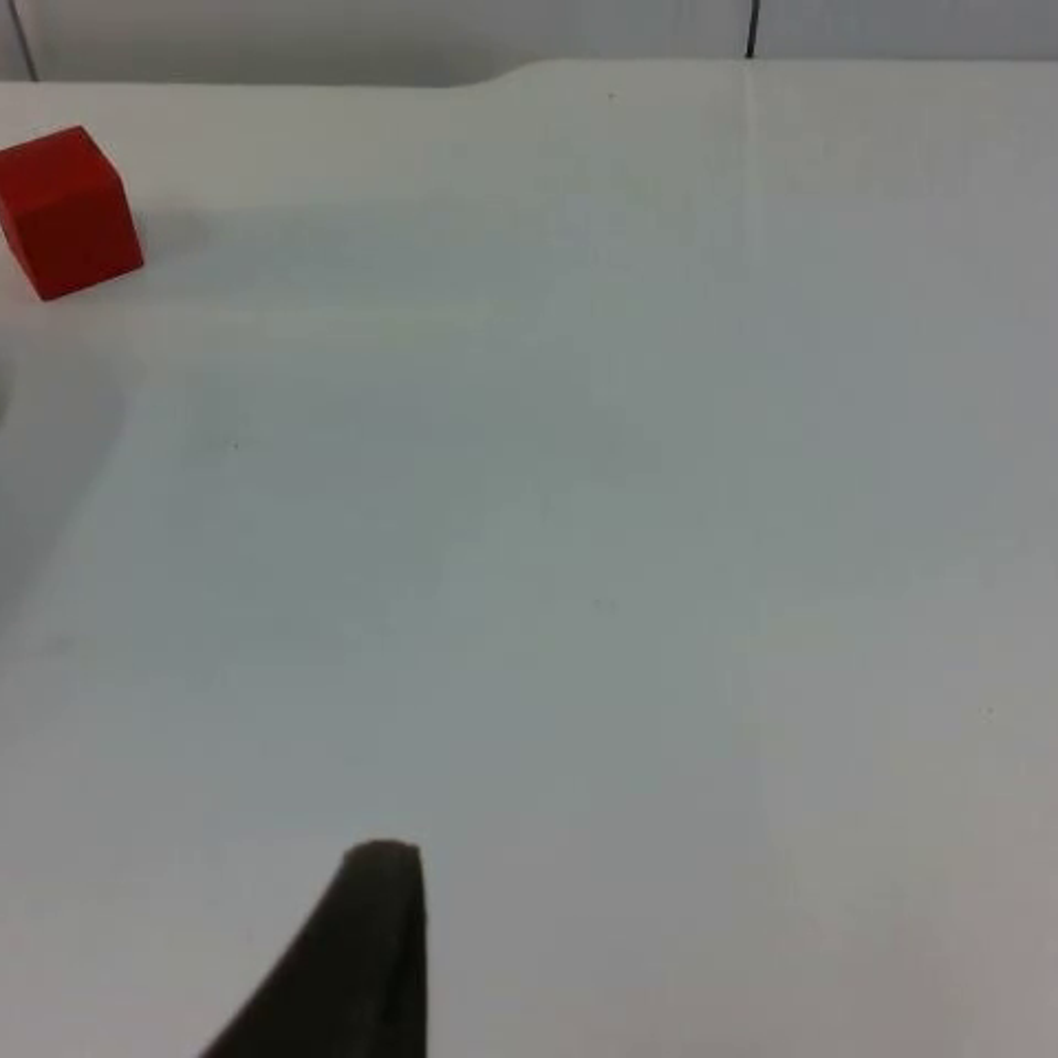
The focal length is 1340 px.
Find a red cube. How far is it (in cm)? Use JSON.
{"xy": [58, 210], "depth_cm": 58.0}
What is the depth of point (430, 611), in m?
0.488
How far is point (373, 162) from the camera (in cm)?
67.3
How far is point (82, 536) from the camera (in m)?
0.516
